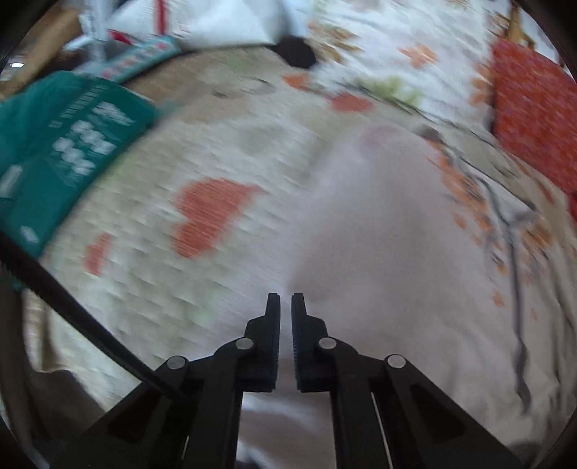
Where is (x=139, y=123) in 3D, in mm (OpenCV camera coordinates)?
(-219, -177, 243)

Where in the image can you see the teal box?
(68, 152)

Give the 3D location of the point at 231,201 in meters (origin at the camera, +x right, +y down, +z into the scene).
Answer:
(-0.049, -0.036, 0.196)

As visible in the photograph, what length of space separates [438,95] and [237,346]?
1.648ft

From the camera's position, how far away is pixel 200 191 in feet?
0.676

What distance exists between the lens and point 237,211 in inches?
7.42

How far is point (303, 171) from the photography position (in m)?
0.226

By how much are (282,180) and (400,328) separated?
0.555 feet

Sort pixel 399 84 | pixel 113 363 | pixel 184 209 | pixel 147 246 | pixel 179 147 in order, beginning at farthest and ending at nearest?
pixel 399 84 → pixel 179 147 → pixel 184 209 → pixel 147 246 → pixel 113 363

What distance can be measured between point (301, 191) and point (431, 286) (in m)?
0.147

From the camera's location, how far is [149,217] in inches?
7.32

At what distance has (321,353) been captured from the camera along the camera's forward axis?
7.2 centimetres

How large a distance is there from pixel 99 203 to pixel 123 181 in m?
0.041

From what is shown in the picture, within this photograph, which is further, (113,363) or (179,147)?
(179,147)

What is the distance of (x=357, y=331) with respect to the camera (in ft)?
0.437

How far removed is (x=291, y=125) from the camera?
0.274 m

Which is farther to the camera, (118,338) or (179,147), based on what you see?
(179,147)

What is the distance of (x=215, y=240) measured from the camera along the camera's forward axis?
0.173m
